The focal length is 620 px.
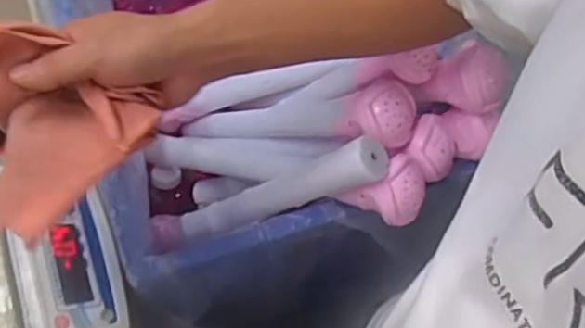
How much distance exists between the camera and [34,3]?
2.313 ft

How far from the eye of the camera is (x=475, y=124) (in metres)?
0.53

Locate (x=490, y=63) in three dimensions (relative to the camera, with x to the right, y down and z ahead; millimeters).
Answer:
(156, -81, 507)

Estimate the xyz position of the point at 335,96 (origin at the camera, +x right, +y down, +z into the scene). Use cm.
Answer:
(3.7, -6.0, 55.0)

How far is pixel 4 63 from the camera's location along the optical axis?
356 mm

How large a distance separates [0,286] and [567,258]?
1.336 feet

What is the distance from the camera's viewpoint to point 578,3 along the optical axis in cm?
26.9

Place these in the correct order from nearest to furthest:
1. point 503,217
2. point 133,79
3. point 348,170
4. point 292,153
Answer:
point 503,217 → point 133,79 → point 348,170 → point 292,153

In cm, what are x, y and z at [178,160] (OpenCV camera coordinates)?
(-12.0, -0.4, 64.3)

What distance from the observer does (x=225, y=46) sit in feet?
1.28

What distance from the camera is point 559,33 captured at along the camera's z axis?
0.928 ft

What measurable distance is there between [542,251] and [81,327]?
0.37 meters

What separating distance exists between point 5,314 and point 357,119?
313 mm

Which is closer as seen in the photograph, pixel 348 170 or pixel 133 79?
pixel 133 79

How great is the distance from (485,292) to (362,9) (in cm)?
19.2

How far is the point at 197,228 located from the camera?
59.6 centimetres

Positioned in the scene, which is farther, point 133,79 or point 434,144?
point 434,144

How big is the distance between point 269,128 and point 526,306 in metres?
0.36

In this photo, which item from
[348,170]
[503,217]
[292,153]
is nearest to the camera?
[503,217]

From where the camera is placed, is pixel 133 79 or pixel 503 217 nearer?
pixel 503 217

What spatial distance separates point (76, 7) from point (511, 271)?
1.557 ft

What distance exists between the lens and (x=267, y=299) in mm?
624

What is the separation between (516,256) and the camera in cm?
30.6
